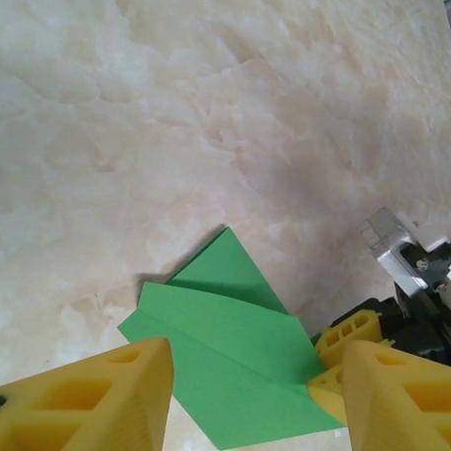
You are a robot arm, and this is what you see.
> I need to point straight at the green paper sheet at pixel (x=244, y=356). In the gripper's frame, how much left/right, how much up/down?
left 8 millimeters, then down 116 millimeters
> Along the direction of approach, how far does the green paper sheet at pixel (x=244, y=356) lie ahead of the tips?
about 114 millimeters
